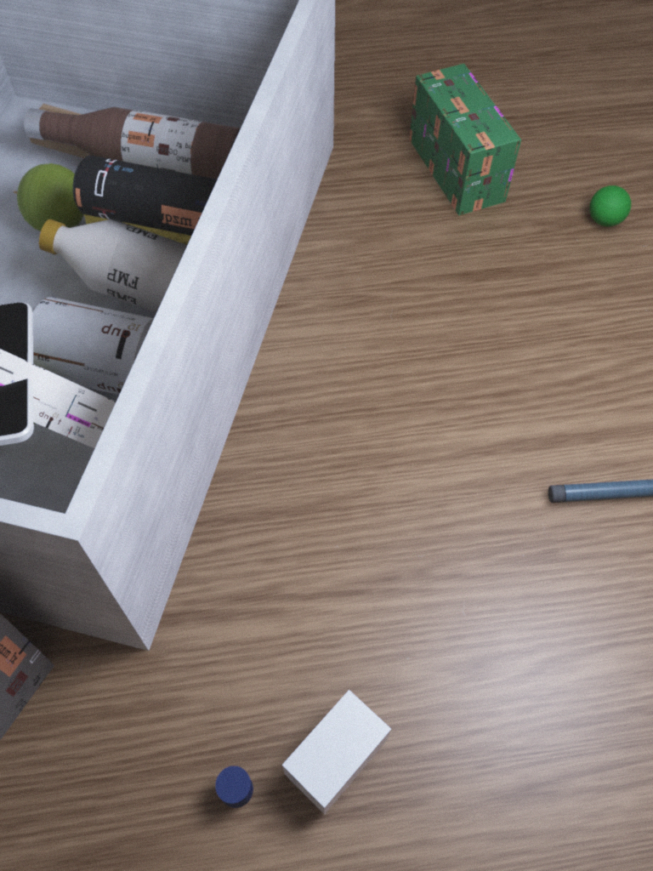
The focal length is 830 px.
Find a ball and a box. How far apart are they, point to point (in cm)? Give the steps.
Ball: pixel (610, 206), depth ~ 85.7 cm
Box: pixel (462, 139), depth ~ 83.4 cm
Offset across the image ~ 16.7 cm
Depth offset = 85.7 - 83.4 = 2.3 cm
Straight-line distance = sqrt(offset across the image**2 + depth offset**2) = sqrt(16.7**2 + 2.3**2) = 16.9 cm
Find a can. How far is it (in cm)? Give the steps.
Pixel: (140, 194)
Edge pixels: (136, 223), (148, 166)
Span in pixels = sqrt((148 - 136)**2 + (223 - 166)**2) = 58 px
Actual span ~ 5.1 cm
Distance from the camera = focal length * actual span / span in pixels = 830 * 5.1 / 58 = 73.0 cm
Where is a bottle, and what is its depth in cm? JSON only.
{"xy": [139, 138], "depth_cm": 84.2}
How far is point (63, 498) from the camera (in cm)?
72.1
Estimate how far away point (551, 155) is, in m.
0.946
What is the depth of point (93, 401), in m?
0.592
